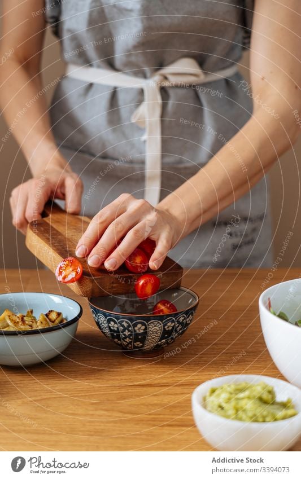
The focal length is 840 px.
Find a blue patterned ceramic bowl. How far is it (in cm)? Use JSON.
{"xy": [142, 320], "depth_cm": 94.9}
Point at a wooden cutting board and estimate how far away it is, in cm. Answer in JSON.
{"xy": [64, 244], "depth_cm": 108.0}
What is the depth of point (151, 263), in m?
1.02
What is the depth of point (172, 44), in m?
1.33
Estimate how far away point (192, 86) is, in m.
1.36
